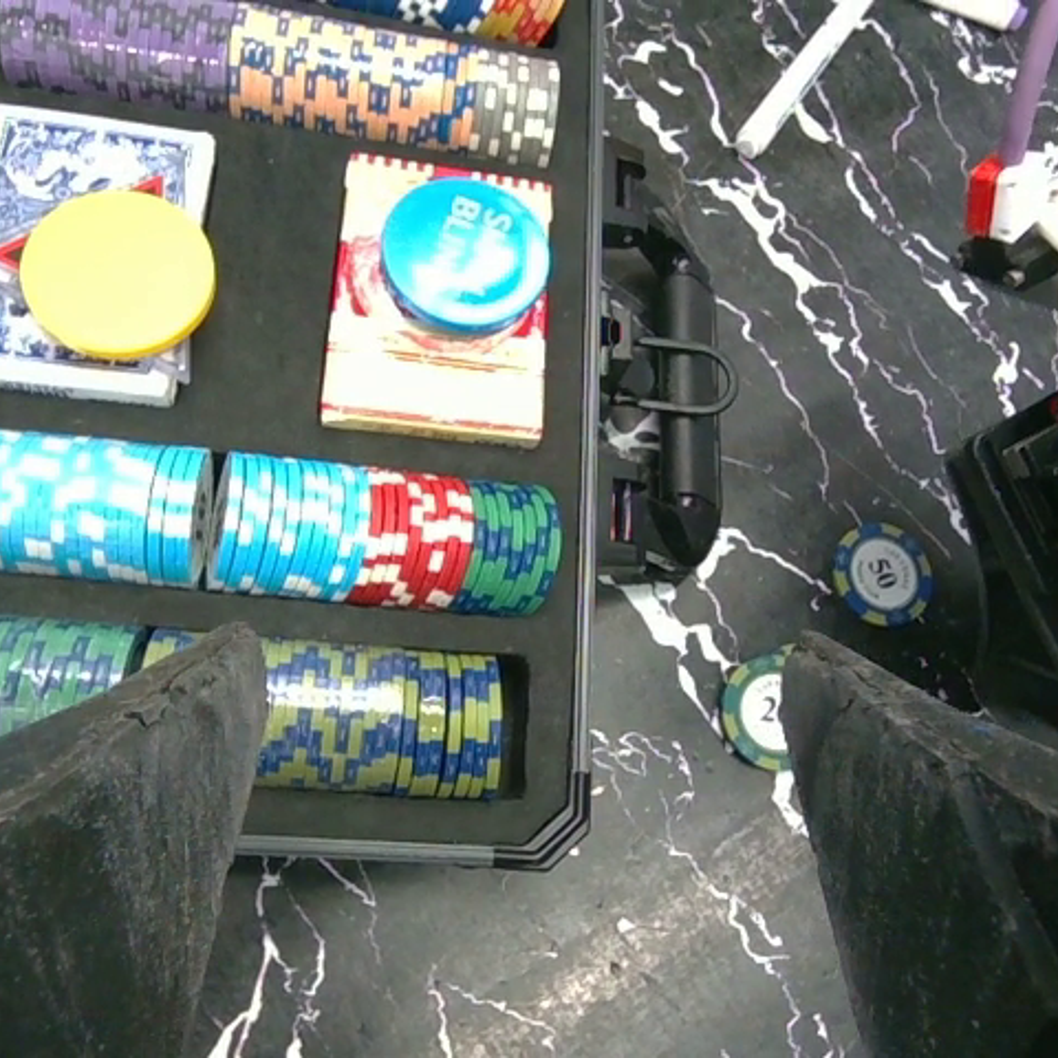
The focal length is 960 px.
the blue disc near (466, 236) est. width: 0.049 m
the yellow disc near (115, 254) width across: 0.050 m
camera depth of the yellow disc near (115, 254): 0.259 m
